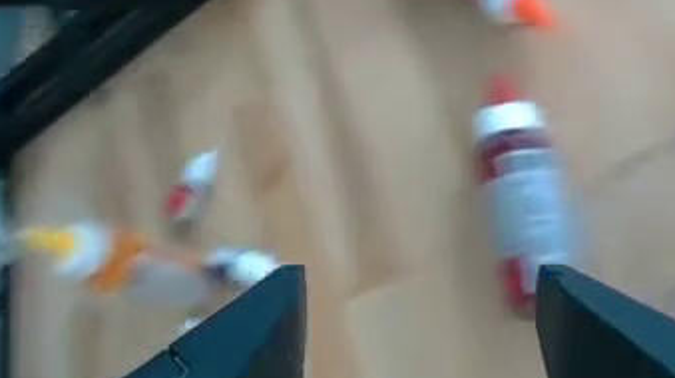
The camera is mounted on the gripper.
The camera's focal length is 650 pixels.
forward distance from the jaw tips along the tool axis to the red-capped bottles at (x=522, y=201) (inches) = 6.3
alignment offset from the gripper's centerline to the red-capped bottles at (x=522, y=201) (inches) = right: 2.0 and down: 1.8
